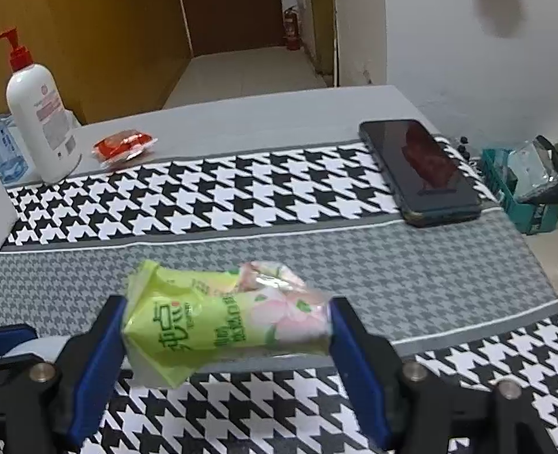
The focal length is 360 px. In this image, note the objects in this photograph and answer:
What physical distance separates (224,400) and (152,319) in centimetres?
10.9

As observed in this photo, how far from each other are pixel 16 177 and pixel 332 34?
101.49 inches

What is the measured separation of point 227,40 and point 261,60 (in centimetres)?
62.9

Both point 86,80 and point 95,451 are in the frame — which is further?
point 86,80

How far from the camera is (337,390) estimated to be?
18.1 cm

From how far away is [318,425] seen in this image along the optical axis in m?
0.167

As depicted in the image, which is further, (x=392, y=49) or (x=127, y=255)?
(x=392, y=49)

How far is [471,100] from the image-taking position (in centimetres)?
123.9

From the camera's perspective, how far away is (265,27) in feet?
10.909

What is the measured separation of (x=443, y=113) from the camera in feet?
4.210

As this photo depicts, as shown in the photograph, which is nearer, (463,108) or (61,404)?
(61,404)

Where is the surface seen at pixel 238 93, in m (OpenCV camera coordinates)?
(-0.290, -1.002, 2.509)

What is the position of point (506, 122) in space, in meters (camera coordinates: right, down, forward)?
(1.042, -0.440, 1.297)

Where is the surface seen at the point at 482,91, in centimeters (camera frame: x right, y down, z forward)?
(86.6, -53.4, 120.9)

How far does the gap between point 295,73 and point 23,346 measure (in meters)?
2.927

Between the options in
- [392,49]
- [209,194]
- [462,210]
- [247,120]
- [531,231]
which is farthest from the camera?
[531,231]

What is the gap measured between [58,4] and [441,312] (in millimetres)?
1624

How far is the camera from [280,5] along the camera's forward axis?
3.162 meters

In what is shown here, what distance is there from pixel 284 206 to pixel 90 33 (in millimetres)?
1650

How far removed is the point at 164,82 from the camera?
250.5 centimetres

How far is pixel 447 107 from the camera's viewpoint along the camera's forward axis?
1.261 metres

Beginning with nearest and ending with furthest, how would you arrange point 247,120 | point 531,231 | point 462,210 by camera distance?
point 462,210, point 247,120, point 531,231

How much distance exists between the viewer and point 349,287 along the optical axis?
0.234 metres
